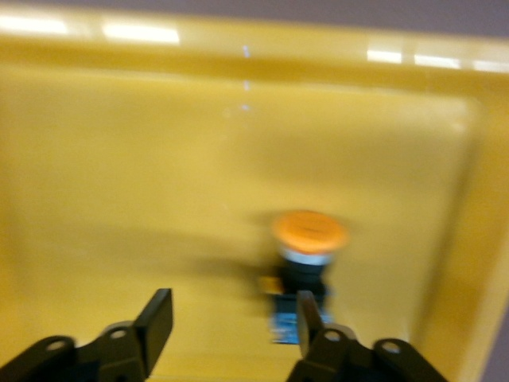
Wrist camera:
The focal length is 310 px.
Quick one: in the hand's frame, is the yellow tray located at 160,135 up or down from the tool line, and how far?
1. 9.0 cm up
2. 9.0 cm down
1
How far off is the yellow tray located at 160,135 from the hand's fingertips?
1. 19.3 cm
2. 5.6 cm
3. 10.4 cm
3
